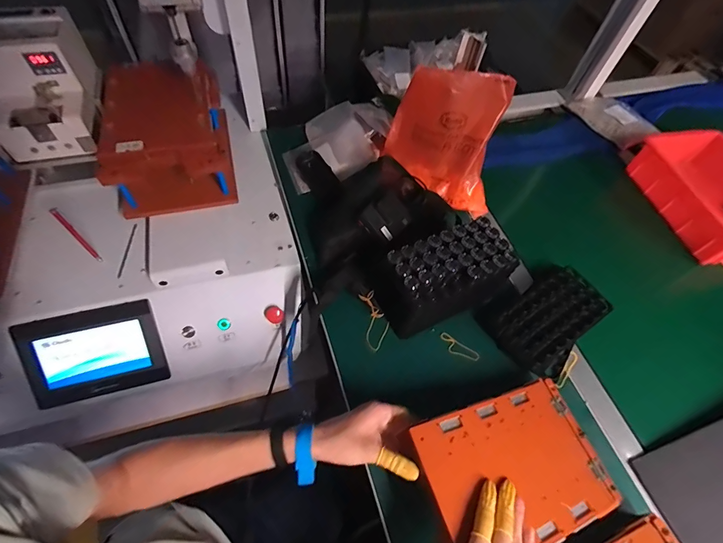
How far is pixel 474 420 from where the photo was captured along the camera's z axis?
469 mm

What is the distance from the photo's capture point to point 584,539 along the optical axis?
44.5 cm

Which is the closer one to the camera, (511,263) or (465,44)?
(511,263)

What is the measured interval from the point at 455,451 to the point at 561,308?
0.311 m

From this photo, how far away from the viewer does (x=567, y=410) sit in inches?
20.38

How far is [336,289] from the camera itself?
0.589 m

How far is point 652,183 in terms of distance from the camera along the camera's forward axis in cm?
78.8

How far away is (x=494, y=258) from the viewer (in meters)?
0.550

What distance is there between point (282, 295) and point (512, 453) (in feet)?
1.414

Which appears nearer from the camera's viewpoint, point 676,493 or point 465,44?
point 676,493

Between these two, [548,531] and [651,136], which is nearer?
[548,531]

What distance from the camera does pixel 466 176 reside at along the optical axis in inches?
27.03

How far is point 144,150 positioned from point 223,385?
1.400ft

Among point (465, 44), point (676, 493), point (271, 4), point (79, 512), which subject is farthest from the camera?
point (271, 4)

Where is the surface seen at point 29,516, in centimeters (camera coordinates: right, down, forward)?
(-24.3, 18.0, 27.3)

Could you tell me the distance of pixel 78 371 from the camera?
23.58 inches

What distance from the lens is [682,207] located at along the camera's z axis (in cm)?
74.3

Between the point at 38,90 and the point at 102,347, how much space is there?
1.386ft

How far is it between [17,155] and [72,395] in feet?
1.289

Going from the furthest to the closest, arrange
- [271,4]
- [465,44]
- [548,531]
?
1. [271,4]
2. [465,44]
3. [548,531]

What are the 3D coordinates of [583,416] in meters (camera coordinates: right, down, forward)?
(0.328, 0.214, 0.551)

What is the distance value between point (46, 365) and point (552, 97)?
120.8 cm

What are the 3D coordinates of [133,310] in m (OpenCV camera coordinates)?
(-0.372, 0.064, 0.610)
